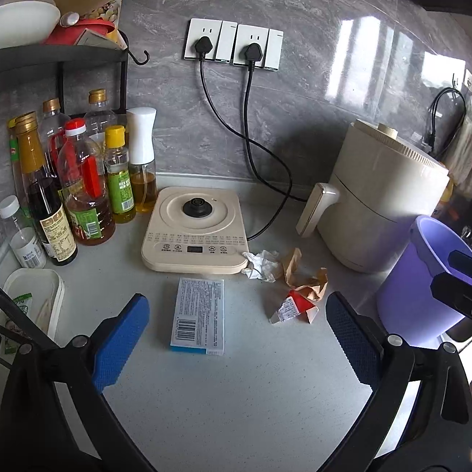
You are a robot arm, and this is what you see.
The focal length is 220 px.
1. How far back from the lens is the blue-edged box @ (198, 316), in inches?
10.3 inches.
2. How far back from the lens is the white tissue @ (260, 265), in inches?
13.9 inches.
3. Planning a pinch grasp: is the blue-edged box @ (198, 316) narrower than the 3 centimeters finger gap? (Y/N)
N.
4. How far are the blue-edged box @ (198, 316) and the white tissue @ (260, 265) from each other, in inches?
5.4 inches.
